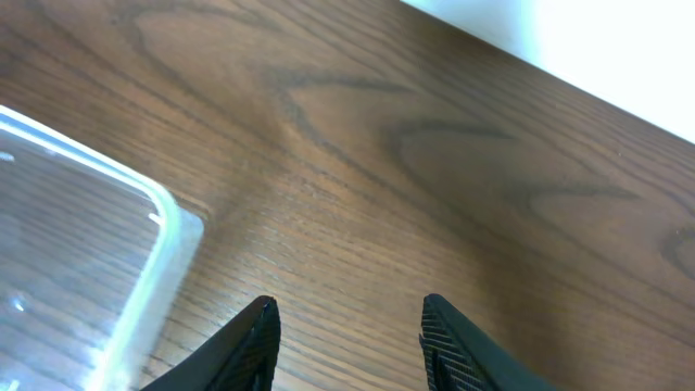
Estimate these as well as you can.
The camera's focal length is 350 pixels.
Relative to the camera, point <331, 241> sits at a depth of 24 cm.
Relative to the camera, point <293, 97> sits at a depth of 25 cm.
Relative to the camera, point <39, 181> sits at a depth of 22 cm.
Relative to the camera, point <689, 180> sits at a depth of 29 cm.
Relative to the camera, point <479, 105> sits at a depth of 27 cm.
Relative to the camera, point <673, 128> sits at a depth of 28 cm.
